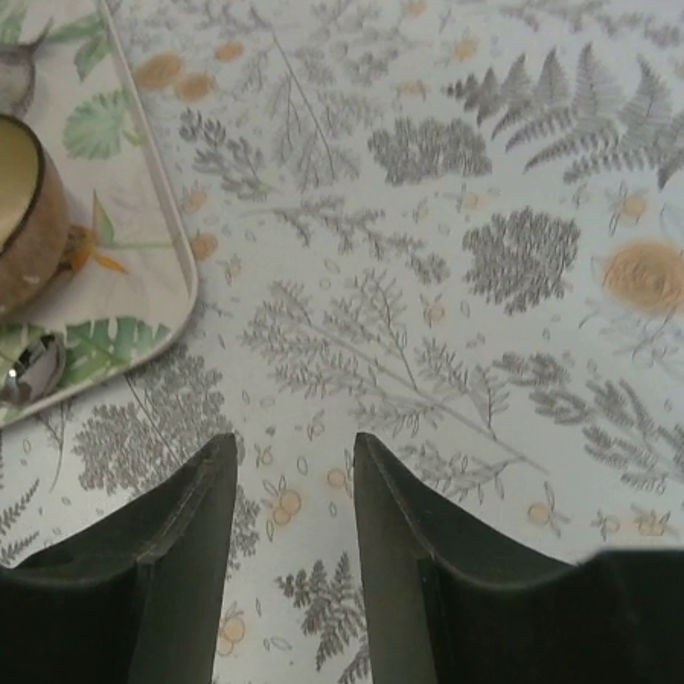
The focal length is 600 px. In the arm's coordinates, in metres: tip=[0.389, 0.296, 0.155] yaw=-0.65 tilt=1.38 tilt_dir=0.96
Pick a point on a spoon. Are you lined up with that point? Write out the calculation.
Spoon: at (35, 372)
Going straight down, the gripper lands at: (363, 555)
Gap right in the image ≈ -0.171 m
Gap up in the image ≈ 0.101 m
Image right, in the arm's axes = (cos(yaw), sin(yaw)) = (cos(-0.65), sin(-0.65)) = (0.796, -0.605)
Image up, in the arm's axes = (-sin(yaw), cos(yaw)) = (0.605, 0.796)
Move = gap right × image right + gap up × image up = -0.171 × (0.796, -0.605) + 0.101 × (0.605, 0.796) = (-0.075, 0.184) m
Target = tip + move = (0.389, 0.296) + (-0.075, 0.184) = (0.314, 0.480) m
Length of the move = √((-0.075)² + 0.184²) = 0.199 m
Lined up (within 0.02 m)? 0.199 ≥ 0.02, so no
